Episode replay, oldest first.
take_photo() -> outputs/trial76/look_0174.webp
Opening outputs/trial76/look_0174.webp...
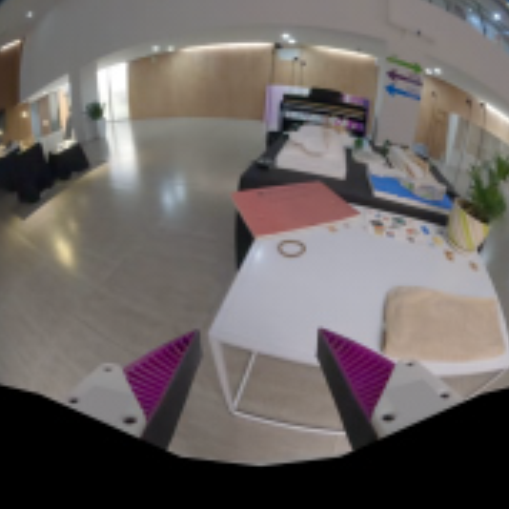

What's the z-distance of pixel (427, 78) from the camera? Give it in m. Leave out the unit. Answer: 3.40
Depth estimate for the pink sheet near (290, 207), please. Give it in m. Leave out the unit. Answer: 0.79
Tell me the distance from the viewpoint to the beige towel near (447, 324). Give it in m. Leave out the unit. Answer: 0.44
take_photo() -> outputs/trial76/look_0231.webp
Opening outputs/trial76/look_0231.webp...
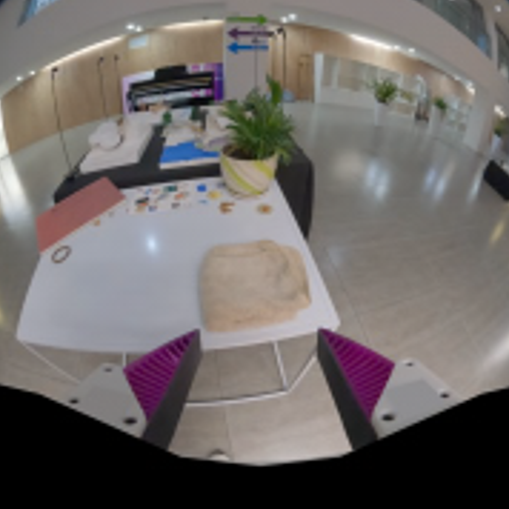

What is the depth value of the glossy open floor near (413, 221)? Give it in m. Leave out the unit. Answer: 2.07
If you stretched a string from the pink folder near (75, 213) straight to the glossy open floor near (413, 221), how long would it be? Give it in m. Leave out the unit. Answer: 2.57
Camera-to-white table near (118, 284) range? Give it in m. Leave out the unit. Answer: 0.53
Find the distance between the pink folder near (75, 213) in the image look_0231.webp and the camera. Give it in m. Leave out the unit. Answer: 0.71
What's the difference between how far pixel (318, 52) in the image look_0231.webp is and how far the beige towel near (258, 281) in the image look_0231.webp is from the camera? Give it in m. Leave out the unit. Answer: 3.70
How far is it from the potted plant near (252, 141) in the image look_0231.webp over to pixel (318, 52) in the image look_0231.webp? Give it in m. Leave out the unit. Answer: 5.82
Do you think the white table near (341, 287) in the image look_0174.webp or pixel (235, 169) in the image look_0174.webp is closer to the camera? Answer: white table near (341, 287) in the image look_0174.webp
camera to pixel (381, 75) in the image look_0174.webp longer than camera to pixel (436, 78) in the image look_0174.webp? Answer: no
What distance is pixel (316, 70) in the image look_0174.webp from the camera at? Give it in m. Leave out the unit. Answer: 4.28
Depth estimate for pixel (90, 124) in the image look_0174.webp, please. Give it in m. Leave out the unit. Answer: 4.33
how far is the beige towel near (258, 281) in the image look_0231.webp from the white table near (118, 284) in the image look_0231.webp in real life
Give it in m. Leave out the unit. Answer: 0.33
